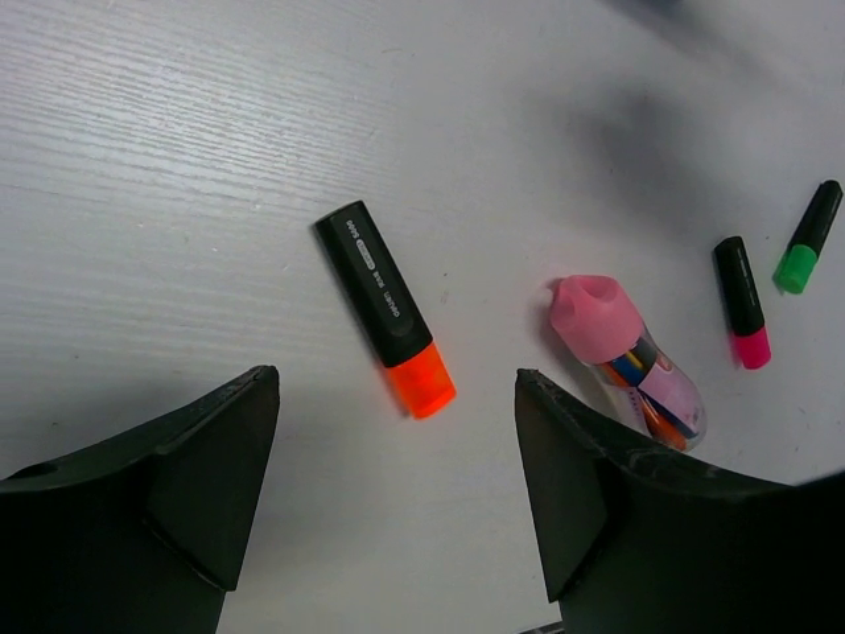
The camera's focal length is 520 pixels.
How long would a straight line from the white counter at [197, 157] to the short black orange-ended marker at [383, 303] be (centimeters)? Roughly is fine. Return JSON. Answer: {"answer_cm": 9}
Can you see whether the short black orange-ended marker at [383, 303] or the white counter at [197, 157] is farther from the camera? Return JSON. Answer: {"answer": "short black orange-ended marker"}
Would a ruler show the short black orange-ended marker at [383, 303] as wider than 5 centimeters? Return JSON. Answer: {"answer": false}
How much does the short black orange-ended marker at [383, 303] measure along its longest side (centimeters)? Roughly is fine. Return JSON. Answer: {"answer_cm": 10}
